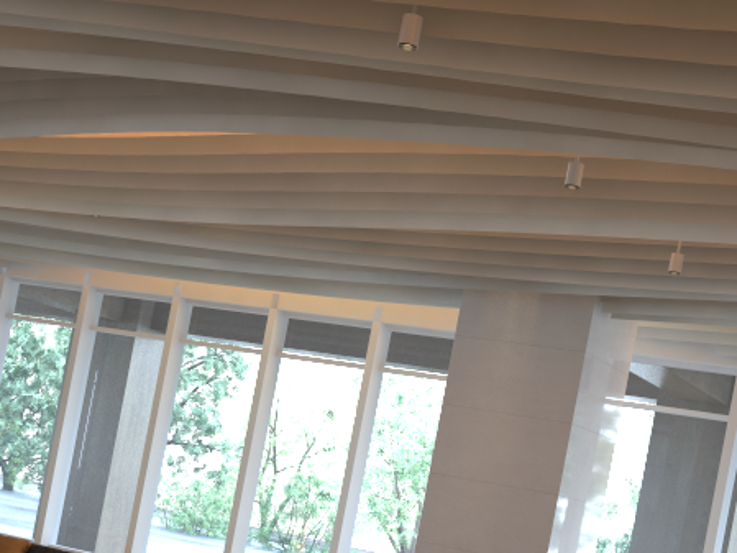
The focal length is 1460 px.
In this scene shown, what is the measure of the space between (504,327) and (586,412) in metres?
1.04

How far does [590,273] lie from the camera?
11472 millimetres

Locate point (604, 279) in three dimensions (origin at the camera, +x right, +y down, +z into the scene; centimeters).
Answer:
(183, 3, 1138)

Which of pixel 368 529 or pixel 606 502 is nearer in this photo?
pixel 606 502

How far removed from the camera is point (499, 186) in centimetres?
978

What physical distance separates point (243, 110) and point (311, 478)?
8.47m

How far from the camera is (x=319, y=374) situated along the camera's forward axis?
16.7 m

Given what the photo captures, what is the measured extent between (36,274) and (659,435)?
8.33 m

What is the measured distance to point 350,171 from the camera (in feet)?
34.0

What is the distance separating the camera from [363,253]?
12.6m

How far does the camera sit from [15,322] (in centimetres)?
1898

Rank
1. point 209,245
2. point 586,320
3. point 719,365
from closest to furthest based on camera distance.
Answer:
1. point 586,320
2. point 209,245
3. point 719,365

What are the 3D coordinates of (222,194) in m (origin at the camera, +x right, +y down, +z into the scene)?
(-1.15, -0.63, 11.75)

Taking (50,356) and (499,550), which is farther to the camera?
(50,356)

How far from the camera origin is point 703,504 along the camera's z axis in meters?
14.4

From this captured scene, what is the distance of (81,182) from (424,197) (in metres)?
3.50

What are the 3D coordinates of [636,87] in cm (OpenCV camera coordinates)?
(116, -81, 649)

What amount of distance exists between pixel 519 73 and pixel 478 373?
21.4 ft

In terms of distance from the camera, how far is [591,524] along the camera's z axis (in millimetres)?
13159

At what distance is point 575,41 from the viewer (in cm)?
644

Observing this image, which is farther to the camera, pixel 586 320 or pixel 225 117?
pixel 586 320

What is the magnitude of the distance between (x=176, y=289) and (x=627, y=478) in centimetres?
603

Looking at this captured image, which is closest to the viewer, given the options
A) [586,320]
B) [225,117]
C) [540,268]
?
[225,117]
